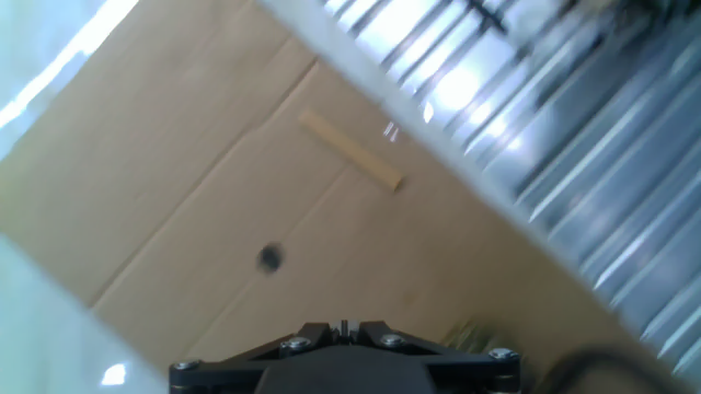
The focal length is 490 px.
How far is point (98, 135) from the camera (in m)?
0.424
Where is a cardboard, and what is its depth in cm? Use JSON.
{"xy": [197, 164], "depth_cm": 42.4}
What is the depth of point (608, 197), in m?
0.434
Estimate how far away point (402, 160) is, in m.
0.426
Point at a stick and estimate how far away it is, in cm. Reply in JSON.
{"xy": [351, 150], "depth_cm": 42.6}
